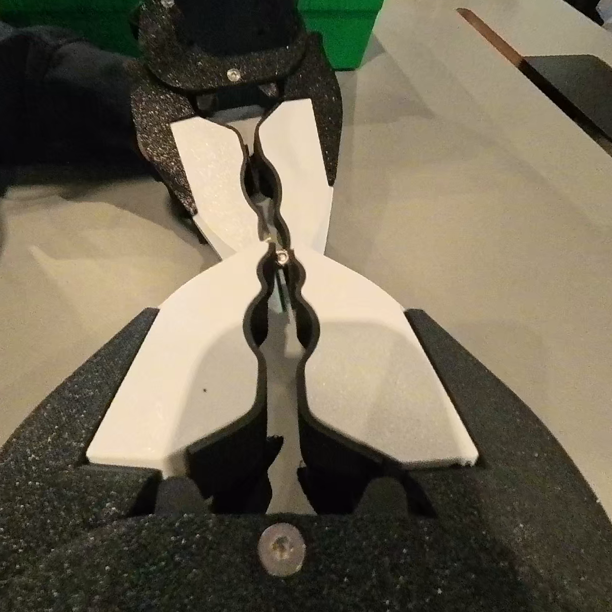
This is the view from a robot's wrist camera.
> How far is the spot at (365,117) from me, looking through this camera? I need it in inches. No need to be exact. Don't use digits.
thirteen inches
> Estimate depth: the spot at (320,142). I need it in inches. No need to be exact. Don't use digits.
seven inches
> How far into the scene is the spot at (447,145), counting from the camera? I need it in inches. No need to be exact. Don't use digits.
twelve inches
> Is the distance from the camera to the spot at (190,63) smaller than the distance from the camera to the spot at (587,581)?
no
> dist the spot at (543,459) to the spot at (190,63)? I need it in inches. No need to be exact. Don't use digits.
seven inches
